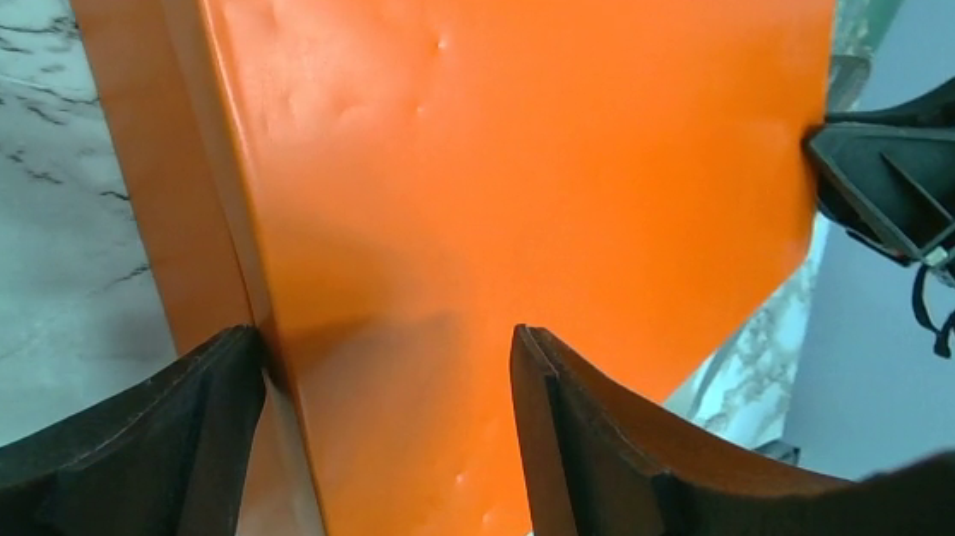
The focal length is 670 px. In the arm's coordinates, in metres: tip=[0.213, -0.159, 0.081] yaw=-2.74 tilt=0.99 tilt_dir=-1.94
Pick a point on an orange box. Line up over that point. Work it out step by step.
Orange box: at (438, 93)
Spot straight below the gripper: (383, 340)
Error right in the image ≈ 0.016 m
Error up in the image ≈ 0.054 m
Image right, in the arm's axes = (cos(yaw), sin(yaw)) = (cos(-2.74), sin(-2.74)) = (-0.920, -0.391)
Image up, in the arm's axes = (-sin(yaw), cos(yaw)) = (0.391, -0.920)
Move = error right × image right + error up × image up = 0.016 × (-0.920, -0.391) + 0.054 × (0.391, -0.920) = (0.006, -0.056) m
Goal = tip + move = (0.213, -0.159) + (0.006, -0.056) = (0.219, -0.215) m
Length of the move = √(0.006² + (-0.056)²) = 0.056 m
Lined up to begin with (within 0.02 m)? 0.056 ≥ 0.02, so no
